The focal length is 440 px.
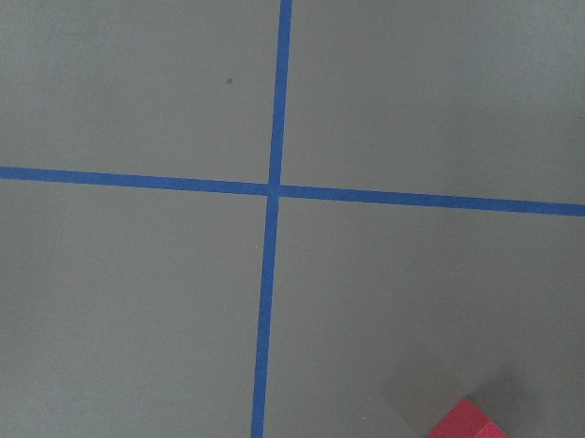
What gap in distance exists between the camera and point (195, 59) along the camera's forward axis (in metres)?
0.37

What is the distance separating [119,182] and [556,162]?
14.53 inches

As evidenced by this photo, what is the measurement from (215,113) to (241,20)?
0.08 m

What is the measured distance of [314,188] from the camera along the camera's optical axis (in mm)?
368

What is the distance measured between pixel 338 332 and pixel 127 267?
18.3 cm

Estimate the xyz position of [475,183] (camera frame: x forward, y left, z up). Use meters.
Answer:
(0.370, -0.154, 0.030)

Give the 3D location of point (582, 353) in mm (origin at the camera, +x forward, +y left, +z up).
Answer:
(364, -242, -112)

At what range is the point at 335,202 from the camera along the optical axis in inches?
14.48

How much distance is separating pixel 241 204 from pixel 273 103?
91 mm

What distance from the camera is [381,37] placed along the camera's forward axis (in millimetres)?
375

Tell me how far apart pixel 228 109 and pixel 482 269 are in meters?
0.25

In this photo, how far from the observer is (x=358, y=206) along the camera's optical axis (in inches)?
14.48

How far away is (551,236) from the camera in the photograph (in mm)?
368

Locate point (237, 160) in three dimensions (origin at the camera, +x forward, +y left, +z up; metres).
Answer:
(0.369, 0.046, 0.049)

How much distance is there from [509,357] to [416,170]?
17.3 cm

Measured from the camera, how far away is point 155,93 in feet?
1.22

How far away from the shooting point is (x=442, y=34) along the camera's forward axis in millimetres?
376

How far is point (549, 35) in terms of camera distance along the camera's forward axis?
0.38m
